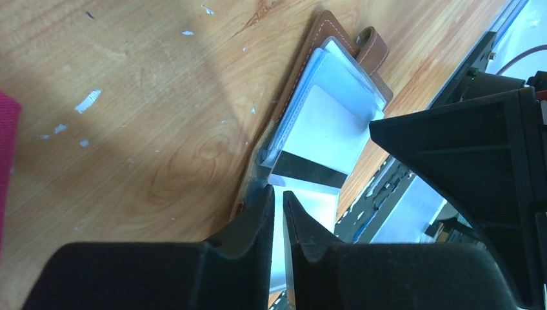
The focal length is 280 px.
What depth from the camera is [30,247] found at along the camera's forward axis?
86 millimetres

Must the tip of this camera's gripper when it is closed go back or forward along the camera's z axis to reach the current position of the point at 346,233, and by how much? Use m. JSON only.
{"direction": "forward", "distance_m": 0.143}

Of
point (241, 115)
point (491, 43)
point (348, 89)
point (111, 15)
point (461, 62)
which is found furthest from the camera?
point (491, 43)

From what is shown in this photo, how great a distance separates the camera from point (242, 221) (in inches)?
3.80

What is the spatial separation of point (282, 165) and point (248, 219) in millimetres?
54

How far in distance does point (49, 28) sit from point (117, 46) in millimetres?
16

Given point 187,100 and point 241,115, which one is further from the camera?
point 241,115

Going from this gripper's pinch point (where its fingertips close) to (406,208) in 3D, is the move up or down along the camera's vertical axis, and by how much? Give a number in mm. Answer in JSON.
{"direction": "down", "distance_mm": 61}

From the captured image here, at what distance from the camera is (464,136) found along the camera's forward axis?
0.14 meters

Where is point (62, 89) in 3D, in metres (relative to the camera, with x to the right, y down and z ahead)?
(-0.060, -0.019, 0.076)

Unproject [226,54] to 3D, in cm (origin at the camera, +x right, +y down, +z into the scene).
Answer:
(-2.0, -4.0, 10.8)

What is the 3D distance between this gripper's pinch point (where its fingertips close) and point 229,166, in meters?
0.03

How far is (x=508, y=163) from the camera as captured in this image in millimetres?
129

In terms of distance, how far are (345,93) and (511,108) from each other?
3.04 inches

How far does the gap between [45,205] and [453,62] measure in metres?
0.38

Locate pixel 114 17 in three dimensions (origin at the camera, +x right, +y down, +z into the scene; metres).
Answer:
(-0.046, -0.040, 0.078)

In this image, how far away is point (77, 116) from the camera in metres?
0.08

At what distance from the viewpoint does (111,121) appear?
0.09m

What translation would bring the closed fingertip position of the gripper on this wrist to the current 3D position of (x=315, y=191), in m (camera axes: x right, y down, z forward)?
(0.025, 0.003, 0.034)

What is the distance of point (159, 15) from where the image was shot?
3.36 inches

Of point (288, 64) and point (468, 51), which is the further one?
point (468, 51)

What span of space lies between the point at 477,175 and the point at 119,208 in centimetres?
16.5

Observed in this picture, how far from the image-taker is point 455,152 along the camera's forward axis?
14.7 cm

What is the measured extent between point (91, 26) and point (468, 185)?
173 millimetres

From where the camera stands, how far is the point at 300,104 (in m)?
0.14

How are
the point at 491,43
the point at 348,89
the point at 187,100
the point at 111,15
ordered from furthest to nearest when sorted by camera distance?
the point at 491,43 → the point at 348,89 → the point at 187,100 → the point at 111,15

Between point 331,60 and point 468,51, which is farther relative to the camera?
point 468,51
